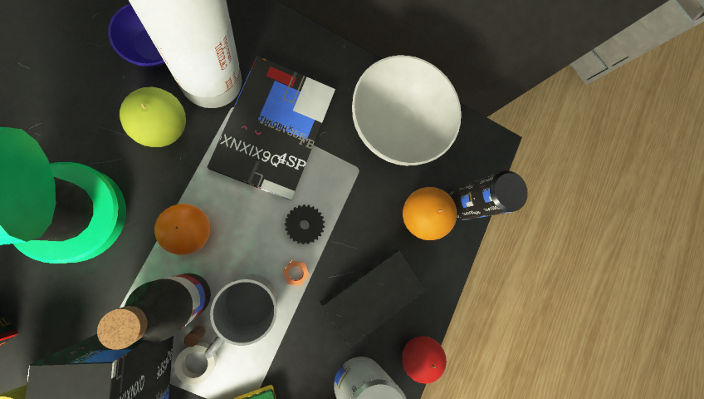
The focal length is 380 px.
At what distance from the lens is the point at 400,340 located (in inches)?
22.25

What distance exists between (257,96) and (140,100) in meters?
0.15

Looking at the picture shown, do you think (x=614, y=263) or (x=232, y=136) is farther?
(x=614, y=263)

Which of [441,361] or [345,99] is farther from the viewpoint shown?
[345,99]

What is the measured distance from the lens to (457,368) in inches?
59.61

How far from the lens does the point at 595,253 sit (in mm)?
1703

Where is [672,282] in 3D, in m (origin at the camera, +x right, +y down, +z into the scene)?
(1.471, 0.380, 1.760)

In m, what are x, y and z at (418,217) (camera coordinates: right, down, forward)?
(0.092, 0.025, 0.531)

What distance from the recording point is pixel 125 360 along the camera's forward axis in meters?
0.34

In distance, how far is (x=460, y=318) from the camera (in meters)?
1.54

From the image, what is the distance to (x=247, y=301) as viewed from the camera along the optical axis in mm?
528

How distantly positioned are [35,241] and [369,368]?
438mm

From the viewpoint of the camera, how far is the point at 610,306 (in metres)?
1.68

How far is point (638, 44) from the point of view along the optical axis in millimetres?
1454

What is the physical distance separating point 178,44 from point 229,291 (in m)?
0.31

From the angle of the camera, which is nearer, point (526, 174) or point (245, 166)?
point (245, 166)

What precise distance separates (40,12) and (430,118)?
57.6cm
